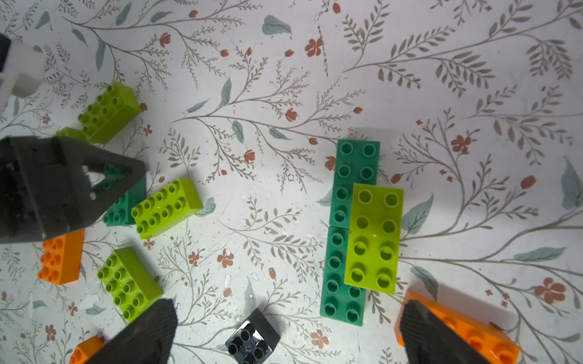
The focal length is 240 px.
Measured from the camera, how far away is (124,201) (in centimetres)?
23.6

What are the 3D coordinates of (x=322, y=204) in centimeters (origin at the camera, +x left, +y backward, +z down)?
(-2.7, -20.6, 1.8)

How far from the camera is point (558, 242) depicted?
161 millimetres

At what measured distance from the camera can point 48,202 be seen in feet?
0.53

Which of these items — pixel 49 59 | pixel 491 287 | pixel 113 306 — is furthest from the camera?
pixel 49 59

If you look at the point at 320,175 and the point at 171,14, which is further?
the point at 171,14

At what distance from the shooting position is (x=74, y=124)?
29.6 centimetres

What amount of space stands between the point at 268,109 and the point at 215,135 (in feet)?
0.20

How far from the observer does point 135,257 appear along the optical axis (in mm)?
252

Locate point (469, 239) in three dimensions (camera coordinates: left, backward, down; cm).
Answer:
(-13.1, -17.5, 3.9)

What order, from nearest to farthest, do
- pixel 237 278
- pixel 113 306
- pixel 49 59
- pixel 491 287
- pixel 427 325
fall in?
1. pixel 427 325
2. pixel 491 287
3. pixel 237 278
4. pixel 113 306
5. pixel 49 59

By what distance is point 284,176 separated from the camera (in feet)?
0.71

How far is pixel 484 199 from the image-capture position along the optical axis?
0.571 ft

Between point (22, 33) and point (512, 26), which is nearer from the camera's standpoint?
point (512, 26)

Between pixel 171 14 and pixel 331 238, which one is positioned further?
pixel 171 14

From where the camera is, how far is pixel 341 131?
0.672 feet

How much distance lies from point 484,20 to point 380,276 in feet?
0.65

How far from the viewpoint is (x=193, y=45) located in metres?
0.25

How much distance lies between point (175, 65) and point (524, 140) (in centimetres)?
32.1

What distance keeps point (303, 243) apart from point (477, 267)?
0.13m

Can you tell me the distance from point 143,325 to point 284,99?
19.0 centimetres

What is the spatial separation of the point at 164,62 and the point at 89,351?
30.2 cm

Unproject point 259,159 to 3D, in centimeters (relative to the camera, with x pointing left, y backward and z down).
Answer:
(3.0, -22.5, -2.0)
